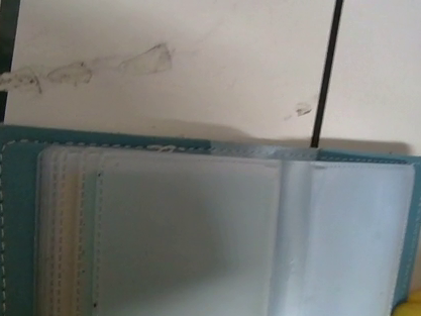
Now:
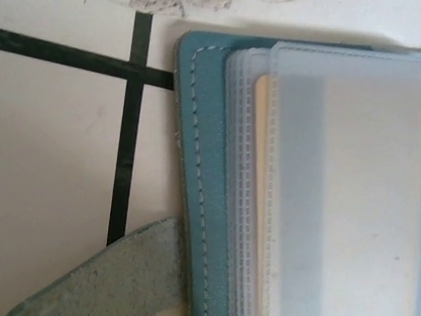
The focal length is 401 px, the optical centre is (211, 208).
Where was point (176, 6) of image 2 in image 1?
[32, 83]
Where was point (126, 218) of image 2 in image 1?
out of view
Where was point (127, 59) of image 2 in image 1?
out of view
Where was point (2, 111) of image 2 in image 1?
out of view
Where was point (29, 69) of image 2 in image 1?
out of view
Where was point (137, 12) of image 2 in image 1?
out of view
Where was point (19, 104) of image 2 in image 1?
out of view
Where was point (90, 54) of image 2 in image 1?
out of view
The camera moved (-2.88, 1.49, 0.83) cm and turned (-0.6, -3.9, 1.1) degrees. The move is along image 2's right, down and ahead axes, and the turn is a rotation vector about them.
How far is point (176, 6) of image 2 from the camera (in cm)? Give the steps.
In image 1: (32, 83)
Lens distortion: small
Without the rotation = (32, 83) rotated by (0.6, 3.9, -1.1) degrees = (61, 85)
Parallax in x = 61 - 176 = -115 px
Pixels from centre = 61 - 211 = -150 px
Depth = (focal length * move right - pixels from centre * move ahead) / parallax = (401 * (-2.88) - (-150) * 0.83) / (-115) = (-1154.88 - (-124.5)) / (-115) = -1030.38 / (-115) = 9.0 cm
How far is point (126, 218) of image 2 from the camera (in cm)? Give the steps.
In image 1: out of view, so can't triangulate
Depth ~ 9.0 cm
